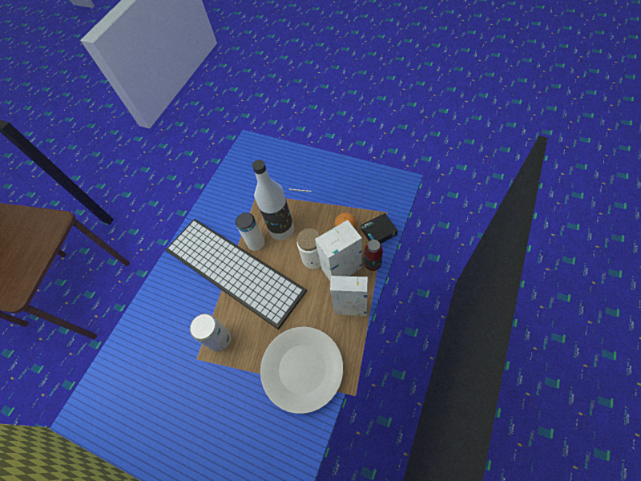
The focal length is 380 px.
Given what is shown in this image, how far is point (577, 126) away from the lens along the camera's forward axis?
83.97 inches

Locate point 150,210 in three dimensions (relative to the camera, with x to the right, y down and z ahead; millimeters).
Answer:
(-945, -167, 2136)

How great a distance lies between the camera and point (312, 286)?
1061 millimetres

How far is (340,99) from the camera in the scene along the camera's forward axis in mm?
2410

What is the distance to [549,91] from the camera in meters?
2.274

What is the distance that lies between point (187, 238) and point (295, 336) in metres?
0.452

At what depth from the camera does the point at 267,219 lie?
1.044 m

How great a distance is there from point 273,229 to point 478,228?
1.214 metres

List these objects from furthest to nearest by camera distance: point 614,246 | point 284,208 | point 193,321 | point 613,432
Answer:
point 614,246, point 613,432, point 284,208, point 193,321

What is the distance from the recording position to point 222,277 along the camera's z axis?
3.559 feet

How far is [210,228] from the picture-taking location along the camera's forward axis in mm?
1186

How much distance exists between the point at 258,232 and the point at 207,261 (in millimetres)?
178

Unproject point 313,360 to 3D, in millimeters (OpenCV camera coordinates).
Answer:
(-17, 300, 962)

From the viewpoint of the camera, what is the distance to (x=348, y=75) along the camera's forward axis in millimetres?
2504

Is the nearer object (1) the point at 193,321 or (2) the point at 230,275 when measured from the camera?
(1) the point at 193,321

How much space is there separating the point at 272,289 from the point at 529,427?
3.850 ft

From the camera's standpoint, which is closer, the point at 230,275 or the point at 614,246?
the point at 230,275

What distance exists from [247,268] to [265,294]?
0.330 feet

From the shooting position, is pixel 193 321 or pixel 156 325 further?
pixel 156 325

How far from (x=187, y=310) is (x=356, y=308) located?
47.2cm

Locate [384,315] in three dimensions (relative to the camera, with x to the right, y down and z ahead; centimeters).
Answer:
(28.6, 33.7, 173.0)

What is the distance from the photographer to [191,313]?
3.472 ft

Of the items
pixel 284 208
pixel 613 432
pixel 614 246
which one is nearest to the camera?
pixel 284 208
